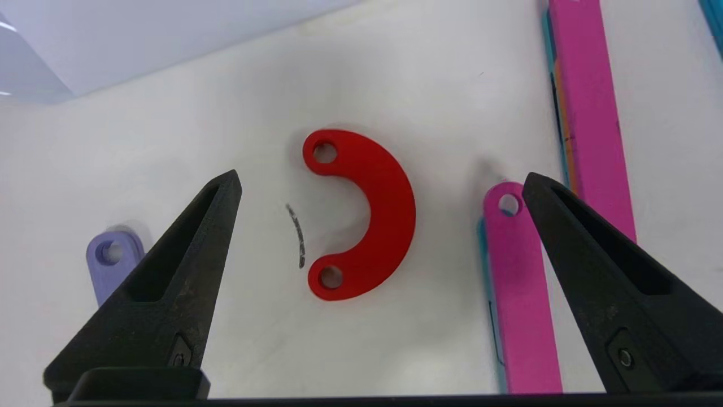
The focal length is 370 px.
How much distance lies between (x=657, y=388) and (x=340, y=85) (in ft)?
0.46

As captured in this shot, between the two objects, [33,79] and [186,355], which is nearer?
[186,355]

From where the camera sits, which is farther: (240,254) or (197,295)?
(240,254)

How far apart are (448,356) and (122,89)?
7.06 inches

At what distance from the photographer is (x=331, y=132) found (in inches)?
5.86

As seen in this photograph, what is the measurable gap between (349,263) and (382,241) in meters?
0.02

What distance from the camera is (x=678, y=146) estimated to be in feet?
0.53

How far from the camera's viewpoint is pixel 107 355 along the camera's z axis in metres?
0.06

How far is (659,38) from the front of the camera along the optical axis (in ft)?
0.54

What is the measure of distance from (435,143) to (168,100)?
0.12 metres

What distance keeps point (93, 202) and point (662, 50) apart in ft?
0.85

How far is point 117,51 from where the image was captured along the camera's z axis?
14.7cm

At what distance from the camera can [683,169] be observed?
159mm

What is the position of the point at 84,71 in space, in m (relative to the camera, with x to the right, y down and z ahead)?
(-0.111, -0.053, 0.147)

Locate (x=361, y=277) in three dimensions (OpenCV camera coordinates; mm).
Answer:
(2, 31, 145)

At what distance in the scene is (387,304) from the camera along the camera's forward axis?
152 millimetres

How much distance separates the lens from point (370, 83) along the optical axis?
15.9 cm

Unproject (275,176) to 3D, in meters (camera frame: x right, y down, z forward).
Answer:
(-0.035, -0.010, 0.155)

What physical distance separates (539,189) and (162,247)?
0.10m

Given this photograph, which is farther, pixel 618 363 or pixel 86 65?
pixel 86 65

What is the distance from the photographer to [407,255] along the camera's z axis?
0.504 feet
